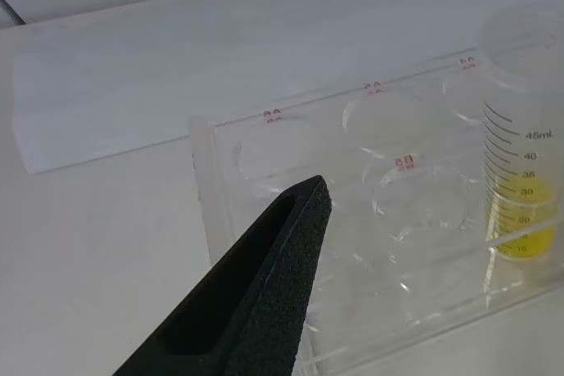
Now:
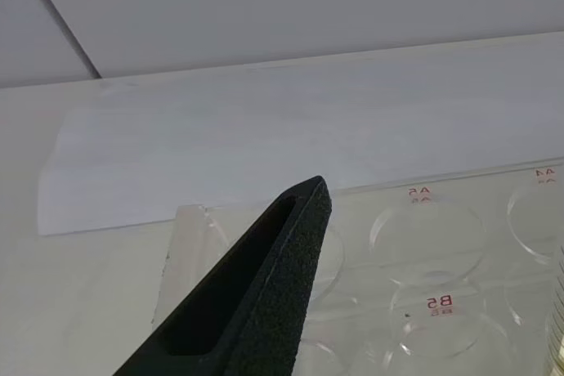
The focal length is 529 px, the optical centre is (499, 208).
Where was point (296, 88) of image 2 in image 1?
[233, 4]
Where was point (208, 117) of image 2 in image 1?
[157, 40]
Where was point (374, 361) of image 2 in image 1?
[357, 222]
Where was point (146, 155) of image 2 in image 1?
[111, 82]
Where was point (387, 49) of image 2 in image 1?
out of view
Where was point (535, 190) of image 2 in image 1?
[465, 74]
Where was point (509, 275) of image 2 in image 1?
[453, 145]
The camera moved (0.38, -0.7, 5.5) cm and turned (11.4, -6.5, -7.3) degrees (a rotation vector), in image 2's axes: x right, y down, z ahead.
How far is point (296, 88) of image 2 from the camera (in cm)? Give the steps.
In image 1: (233, 4)
Lens distortion: small
Without the rotation = (233, 4) rotated by (-11.4, 6.5, 7.3) degrees = (335, 99)
Parallax in x = 335 − 296 = 39 px
Pixels from centre = 335 − 499 = -164 px
Depth = (focal length × move right − pixels from centre × move ahead) / parallax = (529 × 0.38 − (-164) × 5.5) / 39 = (201.02 − (-902)) / 39 = 1103.02 / 39 = 28.3 cm
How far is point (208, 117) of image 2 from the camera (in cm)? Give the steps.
In image 1: (157, 40)
Lens distortion: small
Without the rotation = (157, 40) rotated by (-11.4, 6.5, 7.3) degrees = (265, 123)
Parallax in x = 265 − 208 = 57 px
Pixels from centre = 265 − 499 = -234 px
Depth = (focal length × move right − pixels from centre × move ahead) / parallax = (529 × 0.38 − (-234) × 5.5) / 57 = (201.02 − (-1287)) / 57 = 1488.02 / 57 = 26.1 cm
